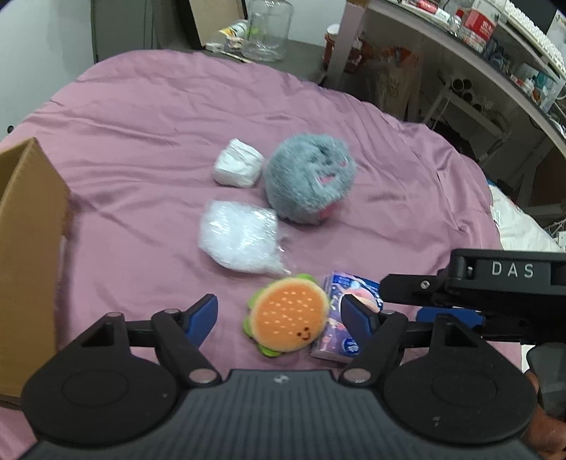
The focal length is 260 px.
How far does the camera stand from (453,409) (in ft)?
0.13

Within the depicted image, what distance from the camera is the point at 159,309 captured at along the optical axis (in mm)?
178

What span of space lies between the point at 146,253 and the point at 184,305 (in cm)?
6.0

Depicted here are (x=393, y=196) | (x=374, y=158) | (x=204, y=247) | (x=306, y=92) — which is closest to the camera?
(x=204, y=247)

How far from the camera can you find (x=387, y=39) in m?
0.61

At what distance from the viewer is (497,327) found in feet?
0.39

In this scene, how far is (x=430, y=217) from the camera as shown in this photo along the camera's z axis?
0.32 metres

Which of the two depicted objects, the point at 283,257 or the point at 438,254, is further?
the point at 438,254

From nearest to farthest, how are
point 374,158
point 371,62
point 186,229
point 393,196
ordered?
1. point 186,229
2. point 393,196
3. point 374,158
4. point 371,62

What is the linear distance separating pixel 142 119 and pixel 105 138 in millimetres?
60

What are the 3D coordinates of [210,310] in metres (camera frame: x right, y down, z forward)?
(-0.035, 0.037, 0.123)

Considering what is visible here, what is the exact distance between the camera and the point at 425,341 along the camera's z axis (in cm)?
8.5

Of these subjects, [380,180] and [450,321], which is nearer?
[450,321]

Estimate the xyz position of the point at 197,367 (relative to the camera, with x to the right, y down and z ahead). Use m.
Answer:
(-0.022, 0.035, 0.063)

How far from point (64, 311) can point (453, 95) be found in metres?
0.95

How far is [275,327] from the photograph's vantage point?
0.544ft

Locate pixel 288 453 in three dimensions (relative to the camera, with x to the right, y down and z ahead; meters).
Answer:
(0.001, 0.040, 0.036)

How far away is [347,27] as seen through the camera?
1.337ft

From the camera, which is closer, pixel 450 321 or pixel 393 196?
pixel 450 321

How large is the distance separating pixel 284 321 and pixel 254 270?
49 millimetres

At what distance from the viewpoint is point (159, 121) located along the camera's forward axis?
0.31 m

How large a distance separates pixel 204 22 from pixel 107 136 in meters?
0.56

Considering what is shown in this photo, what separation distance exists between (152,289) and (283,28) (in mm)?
669
